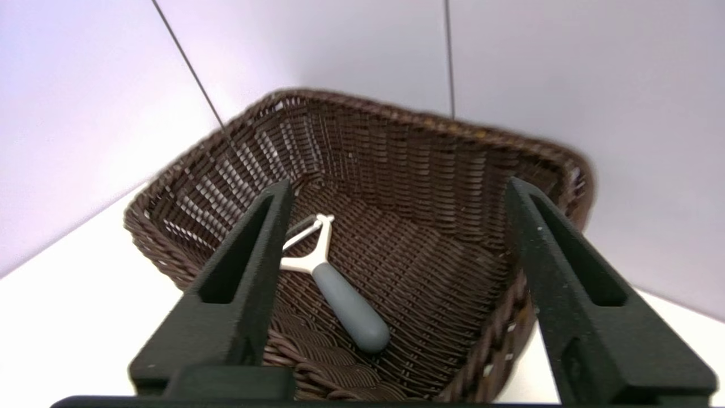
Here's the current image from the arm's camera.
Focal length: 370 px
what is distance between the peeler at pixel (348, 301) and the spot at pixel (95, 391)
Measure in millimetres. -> approx. 220 mm
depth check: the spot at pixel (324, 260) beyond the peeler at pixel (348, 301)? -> yes
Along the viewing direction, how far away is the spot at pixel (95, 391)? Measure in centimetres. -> approx. 28.8 cm
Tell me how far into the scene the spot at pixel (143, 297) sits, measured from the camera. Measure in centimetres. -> approx. 35.1 cm
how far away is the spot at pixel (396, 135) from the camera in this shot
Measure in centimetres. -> approx. 29.3 cm
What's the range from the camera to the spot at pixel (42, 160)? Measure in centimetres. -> approx. 41.2 cm
